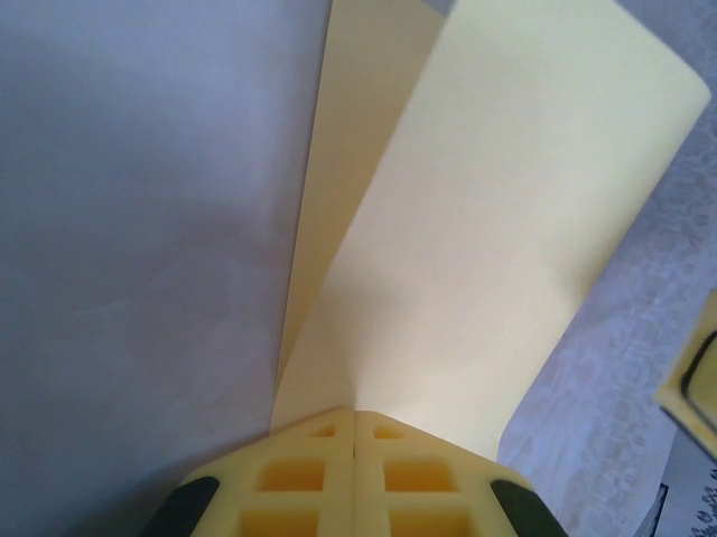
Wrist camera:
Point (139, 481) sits 6.5 centimeters from the camera.
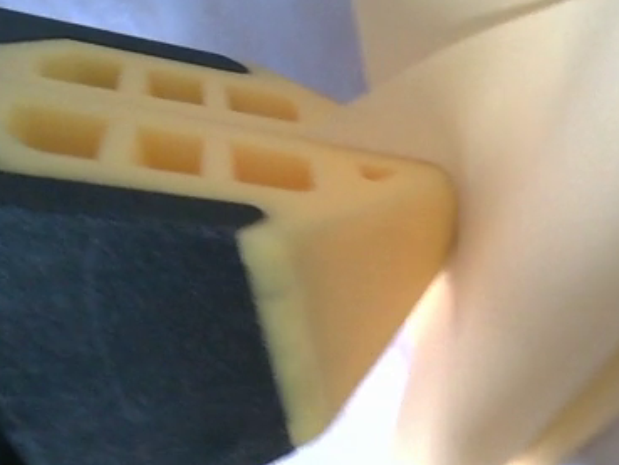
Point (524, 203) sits 9.2 centimeters from the camera.
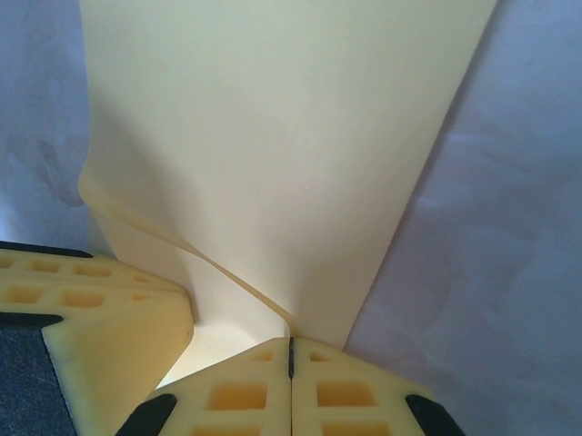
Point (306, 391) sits 6.5 centimeters from the camera.
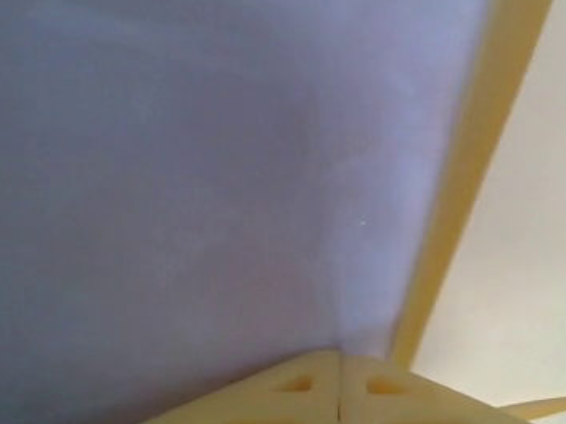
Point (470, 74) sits 8.7 centimeters from the camera.
